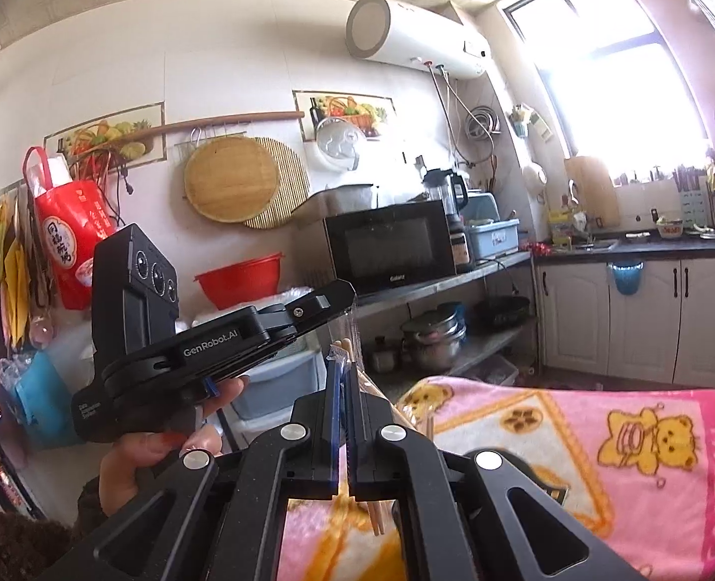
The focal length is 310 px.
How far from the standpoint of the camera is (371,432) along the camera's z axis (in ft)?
0.262

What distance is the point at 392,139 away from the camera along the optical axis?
4.864 feet

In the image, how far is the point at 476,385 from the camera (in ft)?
2.263

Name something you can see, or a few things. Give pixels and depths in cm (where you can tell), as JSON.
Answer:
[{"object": "pink blanket", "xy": [570, 447], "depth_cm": 37.7}, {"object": "sink counter", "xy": [645, 252]}]

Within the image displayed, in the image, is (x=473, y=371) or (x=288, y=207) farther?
(x=473, y=371)

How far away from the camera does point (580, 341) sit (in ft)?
4.258

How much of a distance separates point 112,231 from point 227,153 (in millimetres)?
534

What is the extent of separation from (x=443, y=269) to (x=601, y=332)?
1.014 meters

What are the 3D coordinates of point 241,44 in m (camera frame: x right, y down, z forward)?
(-0.543, -1.208, 1.068)

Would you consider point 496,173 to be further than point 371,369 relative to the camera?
Yes

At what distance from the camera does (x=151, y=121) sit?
905 millimetres

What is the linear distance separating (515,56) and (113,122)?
8.227ft

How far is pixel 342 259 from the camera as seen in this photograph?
3.018 feet

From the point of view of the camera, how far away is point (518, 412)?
1.772ft

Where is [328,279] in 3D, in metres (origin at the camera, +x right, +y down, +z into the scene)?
(-0.090, -0.036, 0.966)

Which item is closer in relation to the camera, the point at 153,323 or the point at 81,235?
the point at 153,323

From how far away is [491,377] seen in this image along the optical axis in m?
1.276

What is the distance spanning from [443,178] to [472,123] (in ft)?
2.700
